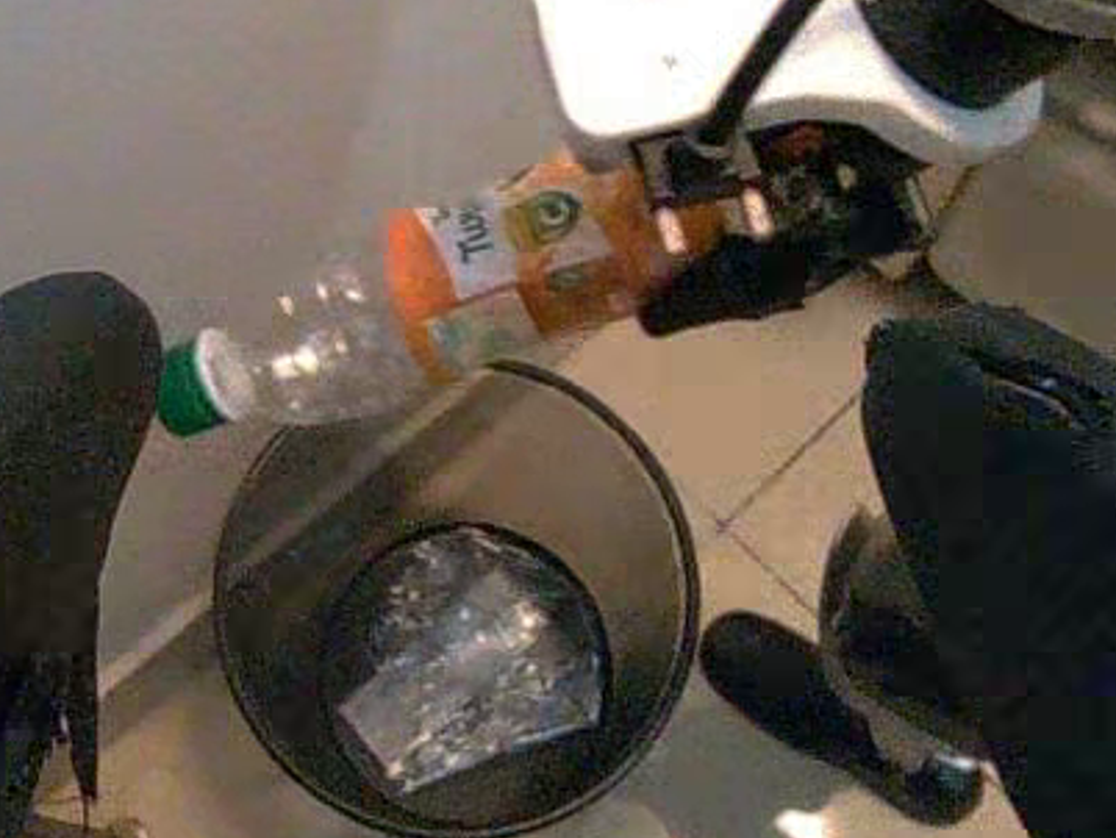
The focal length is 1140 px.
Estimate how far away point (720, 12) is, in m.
0.202
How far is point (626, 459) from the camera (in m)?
0.658
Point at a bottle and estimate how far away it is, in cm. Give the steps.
Location: (551, 253)
Endpoints: (398, 212), (463, 372)
Span in the image = sqrt((463 - 398)**2 + (372 - 212)**2) = 173 px
Real span ~ 4.6 cm
Depth = focal length * real span / span in the image = 1140 * 4.6 / 173 = 30.3 cm
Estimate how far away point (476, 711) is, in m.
0.752
